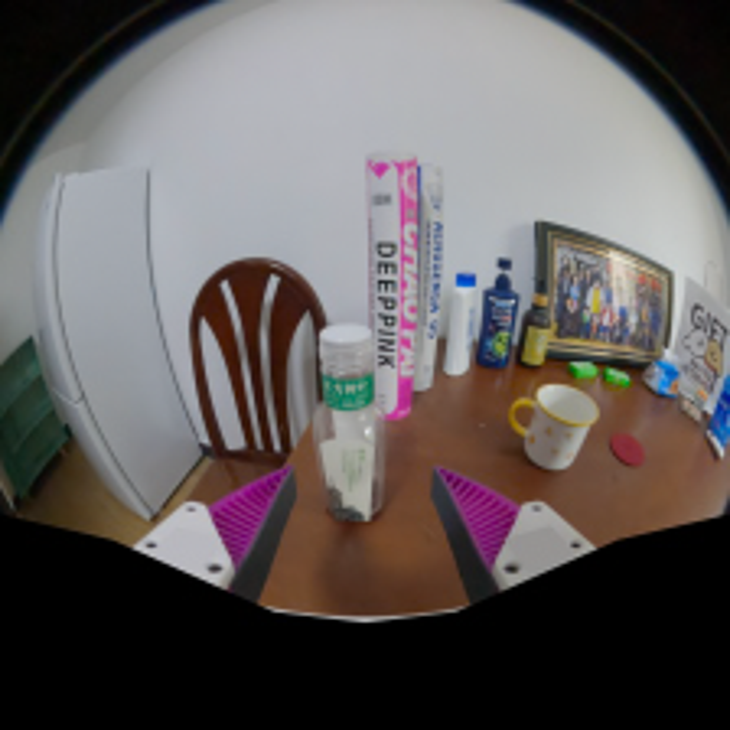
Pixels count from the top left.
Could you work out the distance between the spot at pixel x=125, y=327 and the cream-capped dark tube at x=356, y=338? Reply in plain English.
I can't find the cream-capped dark tube in this picture.
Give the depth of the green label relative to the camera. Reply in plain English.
Looking through the camera, the green label is about 21.1 centimeters away.
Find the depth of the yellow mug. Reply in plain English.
The camera is separated from the yellow mug by 28.5 centimeters.
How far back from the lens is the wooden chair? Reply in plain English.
The distance from the camera to the wooden chair is 69.8 centimeters.
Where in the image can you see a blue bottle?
x=500, y=317
